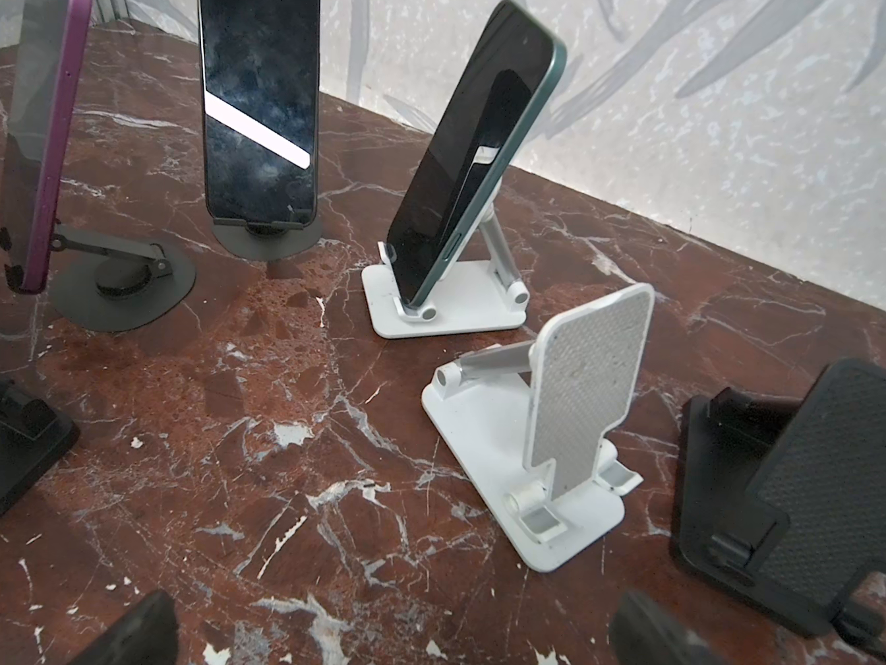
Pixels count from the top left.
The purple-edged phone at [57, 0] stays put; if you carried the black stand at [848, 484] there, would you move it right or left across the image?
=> left
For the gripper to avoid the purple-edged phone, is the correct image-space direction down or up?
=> down
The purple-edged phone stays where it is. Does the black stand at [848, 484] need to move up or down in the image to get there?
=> up
